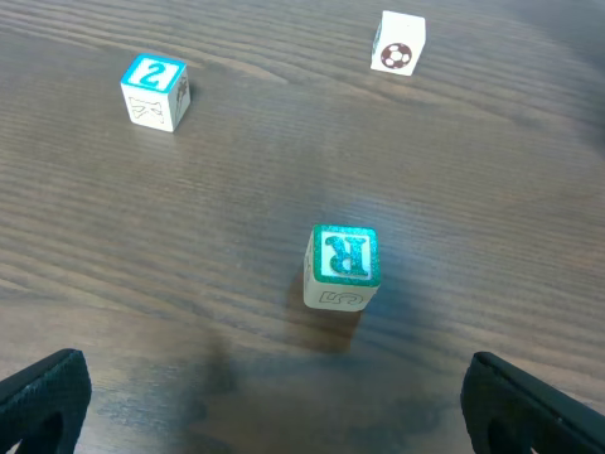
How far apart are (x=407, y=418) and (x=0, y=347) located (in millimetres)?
185

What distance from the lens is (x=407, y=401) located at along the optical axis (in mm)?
187

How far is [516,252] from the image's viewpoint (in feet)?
0.777

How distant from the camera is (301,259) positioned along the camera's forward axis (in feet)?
0.712

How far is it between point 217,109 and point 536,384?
0.238 meters

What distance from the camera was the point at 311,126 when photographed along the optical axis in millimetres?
268

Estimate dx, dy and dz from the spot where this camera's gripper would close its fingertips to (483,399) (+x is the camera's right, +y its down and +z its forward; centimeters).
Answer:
(4.6, 0.3, -0.5)

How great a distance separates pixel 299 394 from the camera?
0.182 meters

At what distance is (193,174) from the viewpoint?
0.776ft

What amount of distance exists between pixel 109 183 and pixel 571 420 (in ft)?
0.746

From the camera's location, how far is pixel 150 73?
232mm

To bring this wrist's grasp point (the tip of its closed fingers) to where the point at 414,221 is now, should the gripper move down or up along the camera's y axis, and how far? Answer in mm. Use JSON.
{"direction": "up", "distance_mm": 37}

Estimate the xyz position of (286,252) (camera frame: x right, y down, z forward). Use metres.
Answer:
(-0.009, 0.014, 0.218)

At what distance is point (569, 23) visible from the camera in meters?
0.374

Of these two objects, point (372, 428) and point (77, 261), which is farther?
point (77, 261)

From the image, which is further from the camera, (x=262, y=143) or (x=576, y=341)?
(x=262, y=143)

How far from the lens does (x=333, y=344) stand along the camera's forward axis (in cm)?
19.5

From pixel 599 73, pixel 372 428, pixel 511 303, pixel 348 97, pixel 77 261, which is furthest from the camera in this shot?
pixel 599 73

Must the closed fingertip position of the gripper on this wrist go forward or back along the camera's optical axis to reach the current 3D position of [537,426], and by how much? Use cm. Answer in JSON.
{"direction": "back", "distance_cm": 2.3}

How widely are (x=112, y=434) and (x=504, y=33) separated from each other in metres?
0.400

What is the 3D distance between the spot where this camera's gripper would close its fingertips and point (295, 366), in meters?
0.098

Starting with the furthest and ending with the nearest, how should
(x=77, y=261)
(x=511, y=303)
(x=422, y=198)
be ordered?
(x=422, y=198)
(x=511, y=303)
(x=77, y=261)

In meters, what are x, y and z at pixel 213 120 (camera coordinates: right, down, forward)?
(-0.058, -0.069, 0.261)

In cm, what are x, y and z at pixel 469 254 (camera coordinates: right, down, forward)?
(9.2, 1.5, 23.2)

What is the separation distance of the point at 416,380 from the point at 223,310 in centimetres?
9.6

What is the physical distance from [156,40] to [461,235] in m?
0.251
